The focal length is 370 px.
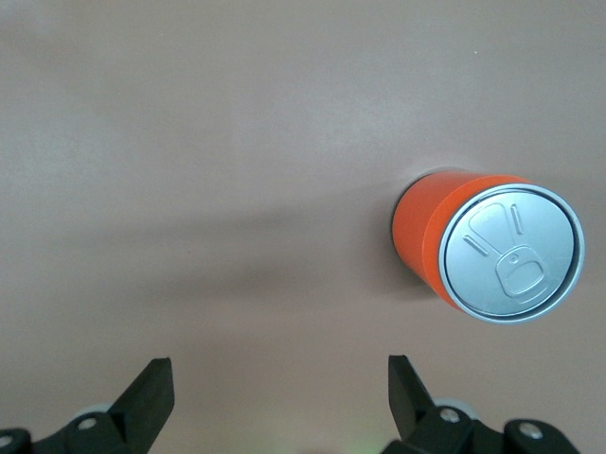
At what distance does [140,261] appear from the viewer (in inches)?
24.96

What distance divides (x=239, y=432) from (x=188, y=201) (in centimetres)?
44.6

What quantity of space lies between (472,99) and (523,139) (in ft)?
0.346

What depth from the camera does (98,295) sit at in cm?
64.6

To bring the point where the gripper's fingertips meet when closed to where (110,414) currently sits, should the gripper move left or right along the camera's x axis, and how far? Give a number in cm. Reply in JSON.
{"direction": "left", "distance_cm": 5.0}

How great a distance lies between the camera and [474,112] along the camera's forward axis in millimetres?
580

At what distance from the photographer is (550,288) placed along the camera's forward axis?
0.423 meters

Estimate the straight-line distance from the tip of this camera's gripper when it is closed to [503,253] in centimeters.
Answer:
34.1

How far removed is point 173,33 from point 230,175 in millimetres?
235

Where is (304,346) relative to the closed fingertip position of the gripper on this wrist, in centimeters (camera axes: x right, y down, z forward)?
(0.9, 15.3, 49.3)

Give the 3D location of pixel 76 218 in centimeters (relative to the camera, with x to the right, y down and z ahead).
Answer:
(-39.2, -1.8, 62.1)

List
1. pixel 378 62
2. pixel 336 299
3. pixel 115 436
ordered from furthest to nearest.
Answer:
pixel 336 299 → pixel 378 62 → pixel 115 436

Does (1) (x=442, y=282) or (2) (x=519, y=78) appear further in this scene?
(2) (x=519, y=78)

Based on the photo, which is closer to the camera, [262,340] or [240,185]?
[240,185]

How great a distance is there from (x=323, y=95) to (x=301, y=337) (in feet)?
1.360

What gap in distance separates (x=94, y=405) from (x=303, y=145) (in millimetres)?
621

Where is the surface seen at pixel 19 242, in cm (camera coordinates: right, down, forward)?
(-49.7, 2.5, 63.0)

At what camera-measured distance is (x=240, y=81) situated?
1.897 feet

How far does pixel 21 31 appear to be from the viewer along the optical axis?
57.0 centimetres

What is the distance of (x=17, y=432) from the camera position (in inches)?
4.26

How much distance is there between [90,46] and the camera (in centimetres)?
57.2

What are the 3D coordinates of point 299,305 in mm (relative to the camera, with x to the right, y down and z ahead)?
(-10, 136, 644)

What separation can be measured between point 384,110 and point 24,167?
1.982ft

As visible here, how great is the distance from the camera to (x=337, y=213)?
614 millimetres

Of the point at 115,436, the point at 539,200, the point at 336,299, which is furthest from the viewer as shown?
the point at 336,299

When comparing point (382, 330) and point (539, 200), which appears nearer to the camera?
point (539, 200)

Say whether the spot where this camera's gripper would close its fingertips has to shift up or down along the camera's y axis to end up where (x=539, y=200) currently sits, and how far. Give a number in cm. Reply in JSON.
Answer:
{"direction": "up", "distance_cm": 9.0}
